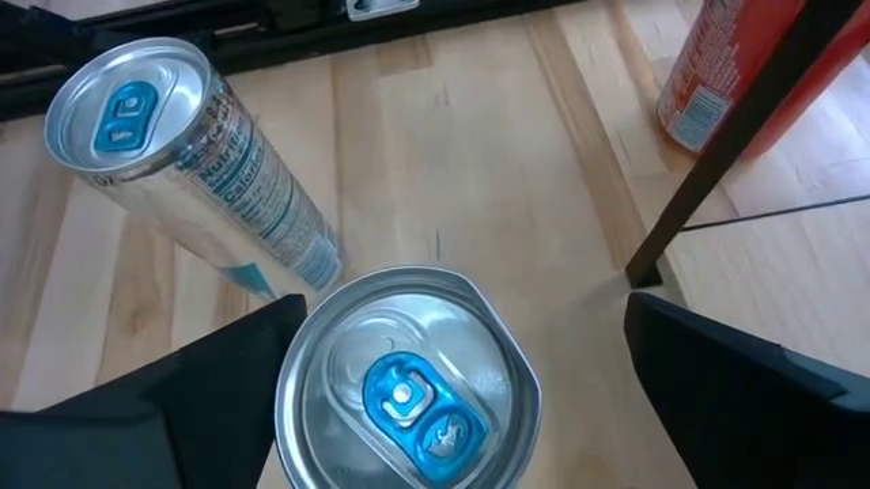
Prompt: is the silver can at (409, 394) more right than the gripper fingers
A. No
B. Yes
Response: A

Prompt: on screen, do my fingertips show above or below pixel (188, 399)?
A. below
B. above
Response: B

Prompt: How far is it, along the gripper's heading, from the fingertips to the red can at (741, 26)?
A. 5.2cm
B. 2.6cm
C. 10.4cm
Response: C

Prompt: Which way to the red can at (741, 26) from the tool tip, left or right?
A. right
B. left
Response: A

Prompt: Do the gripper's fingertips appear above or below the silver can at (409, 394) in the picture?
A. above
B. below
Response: A

